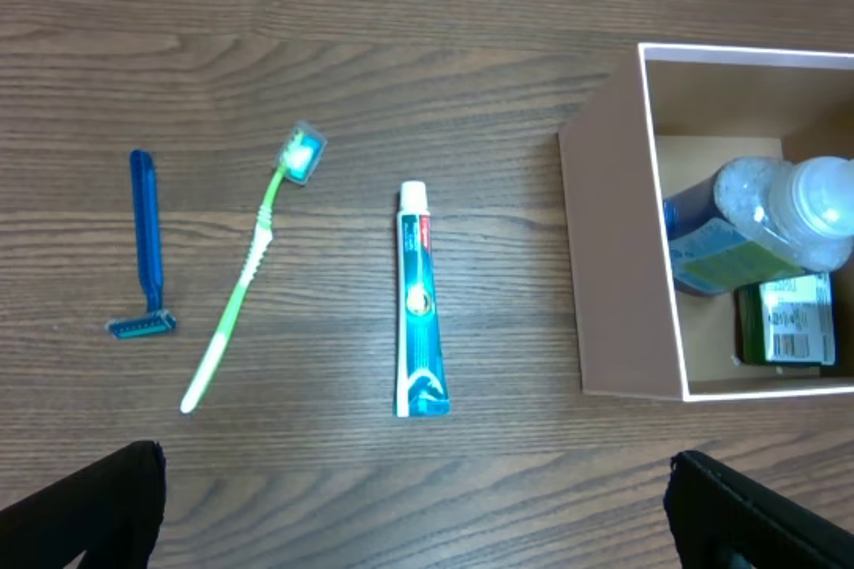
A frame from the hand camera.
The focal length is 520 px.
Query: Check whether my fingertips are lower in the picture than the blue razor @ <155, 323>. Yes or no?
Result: yes
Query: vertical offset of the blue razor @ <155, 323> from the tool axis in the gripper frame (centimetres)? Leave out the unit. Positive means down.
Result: 7.4
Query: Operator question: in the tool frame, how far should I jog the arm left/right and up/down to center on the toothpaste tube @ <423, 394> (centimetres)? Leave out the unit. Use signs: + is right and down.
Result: (0.3, 12.2)
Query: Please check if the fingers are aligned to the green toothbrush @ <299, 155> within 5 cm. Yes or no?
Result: no
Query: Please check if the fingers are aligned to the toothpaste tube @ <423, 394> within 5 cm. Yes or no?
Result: no
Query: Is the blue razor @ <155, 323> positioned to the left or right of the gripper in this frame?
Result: left
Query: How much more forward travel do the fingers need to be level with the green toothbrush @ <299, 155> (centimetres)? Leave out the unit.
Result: 25.5
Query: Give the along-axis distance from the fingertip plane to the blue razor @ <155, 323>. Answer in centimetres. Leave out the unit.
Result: 18.0
